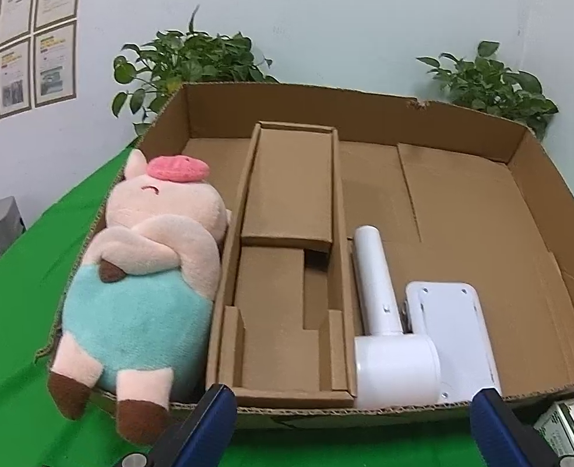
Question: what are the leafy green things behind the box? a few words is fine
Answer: leafy potted-style plants

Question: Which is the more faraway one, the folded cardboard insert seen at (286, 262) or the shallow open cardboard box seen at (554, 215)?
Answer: shallow open cardboard box

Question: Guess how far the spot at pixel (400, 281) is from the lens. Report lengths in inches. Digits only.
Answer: 11.8

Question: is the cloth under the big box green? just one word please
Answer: yes

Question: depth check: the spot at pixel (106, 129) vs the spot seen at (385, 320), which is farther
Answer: spot at pixel (106, 129)

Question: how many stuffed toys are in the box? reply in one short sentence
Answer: there is one stuffed toy in the box.

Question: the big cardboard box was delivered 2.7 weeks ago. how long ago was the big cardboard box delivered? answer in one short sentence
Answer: the big cardboard box was delivered 2.7 weeks ago.

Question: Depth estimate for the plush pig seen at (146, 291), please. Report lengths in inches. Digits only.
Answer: 7.2

